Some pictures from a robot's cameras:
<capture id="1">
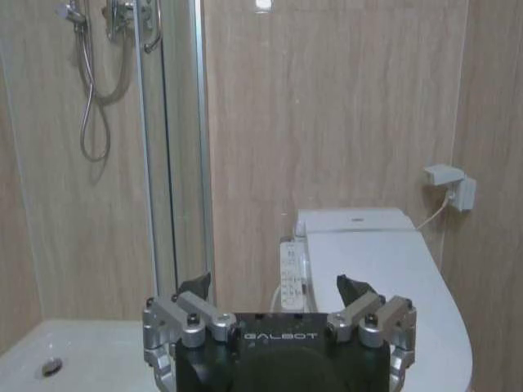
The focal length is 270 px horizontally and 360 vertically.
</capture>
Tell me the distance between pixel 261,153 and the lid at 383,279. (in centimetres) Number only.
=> 64.4
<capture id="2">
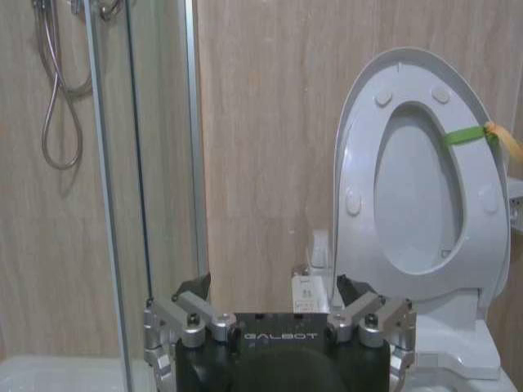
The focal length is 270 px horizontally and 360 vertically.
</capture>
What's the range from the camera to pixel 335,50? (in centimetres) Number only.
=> 89.5
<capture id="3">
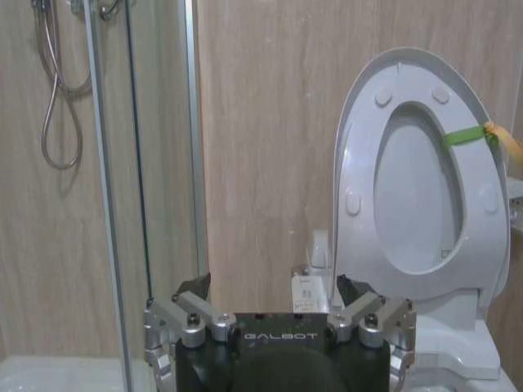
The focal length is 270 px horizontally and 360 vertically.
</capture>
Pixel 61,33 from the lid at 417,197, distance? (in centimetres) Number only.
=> 127.8
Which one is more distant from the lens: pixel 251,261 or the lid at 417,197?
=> pixel 251,261
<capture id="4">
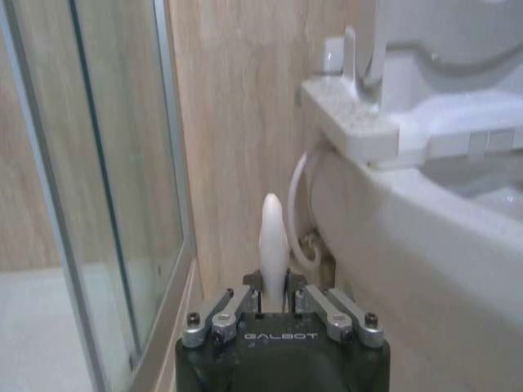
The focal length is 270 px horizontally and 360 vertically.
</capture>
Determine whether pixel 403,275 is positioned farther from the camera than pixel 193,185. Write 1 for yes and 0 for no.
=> 0
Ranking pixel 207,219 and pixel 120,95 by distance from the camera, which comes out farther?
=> pixel 207,219
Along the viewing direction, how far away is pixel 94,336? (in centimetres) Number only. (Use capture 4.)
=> 40.0
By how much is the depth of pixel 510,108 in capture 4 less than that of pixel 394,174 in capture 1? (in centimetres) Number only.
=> 74.2
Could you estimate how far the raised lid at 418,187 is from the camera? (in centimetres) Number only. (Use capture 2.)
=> 66.0
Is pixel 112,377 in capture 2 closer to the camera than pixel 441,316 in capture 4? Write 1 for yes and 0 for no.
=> 0
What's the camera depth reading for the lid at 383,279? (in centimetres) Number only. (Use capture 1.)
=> 75.0
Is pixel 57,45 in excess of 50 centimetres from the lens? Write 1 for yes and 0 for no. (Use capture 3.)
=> 1
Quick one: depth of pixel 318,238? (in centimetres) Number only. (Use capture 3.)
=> 84.6
